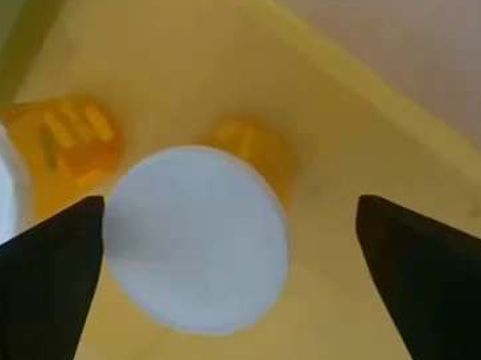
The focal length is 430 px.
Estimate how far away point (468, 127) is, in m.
0.134
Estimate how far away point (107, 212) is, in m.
0.099
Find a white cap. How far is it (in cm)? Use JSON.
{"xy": [196, 238], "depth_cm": 9.4}
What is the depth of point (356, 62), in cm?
13.9
